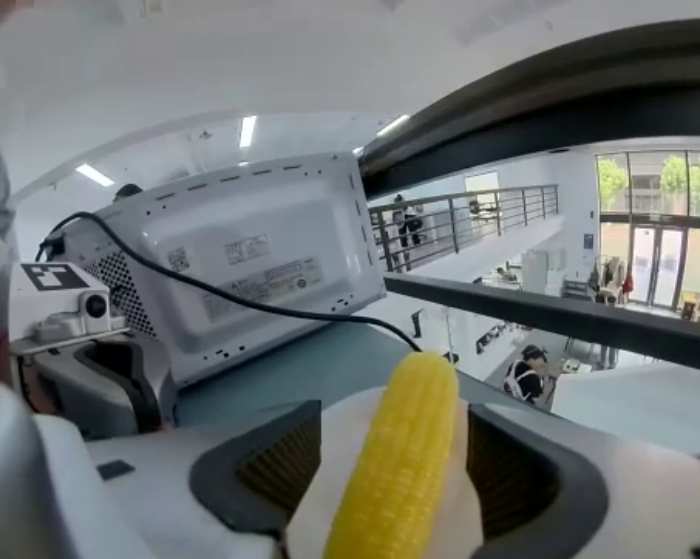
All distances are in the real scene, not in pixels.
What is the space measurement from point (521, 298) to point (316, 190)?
0.925 feet

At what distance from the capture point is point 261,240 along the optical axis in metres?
0.28

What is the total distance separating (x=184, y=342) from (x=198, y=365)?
0.04 meters

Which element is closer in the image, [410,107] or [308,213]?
[308,213]

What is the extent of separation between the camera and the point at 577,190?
4189 millimetres

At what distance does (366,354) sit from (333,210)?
0.20m

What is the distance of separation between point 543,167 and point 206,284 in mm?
7322

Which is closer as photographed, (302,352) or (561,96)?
(561,96)

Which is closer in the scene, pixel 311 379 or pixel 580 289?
pixel 311 379

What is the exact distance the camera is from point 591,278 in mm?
4470

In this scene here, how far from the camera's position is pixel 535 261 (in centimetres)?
551.3

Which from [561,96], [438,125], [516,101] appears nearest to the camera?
[561,96]

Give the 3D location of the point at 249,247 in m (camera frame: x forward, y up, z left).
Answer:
(0.270, 0.037, 0.118)

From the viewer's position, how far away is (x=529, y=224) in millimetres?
4054

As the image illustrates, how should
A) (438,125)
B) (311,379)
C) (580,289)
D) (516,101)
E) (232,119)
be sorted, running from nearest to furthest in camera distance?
(516,101) → (438,125) → (311,379) → (232,119) → (580,289)

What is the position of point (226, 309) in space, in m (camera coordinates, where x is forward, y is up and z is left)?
(0.271, -0.035, 0.149)

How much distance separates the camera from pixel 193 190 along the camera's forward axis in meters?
0.25

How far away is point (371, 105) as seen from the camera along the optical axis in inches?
87.29

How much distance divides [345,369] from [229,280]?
171 millimetres

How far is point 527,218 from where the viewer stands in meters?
4.26

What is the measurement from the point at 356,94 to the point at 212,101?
139.6cm

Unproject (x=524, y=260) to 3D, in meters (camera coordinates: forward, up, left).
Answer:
(5.763, 0.620, -5.179)

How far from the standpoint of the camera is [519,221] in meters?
4.11
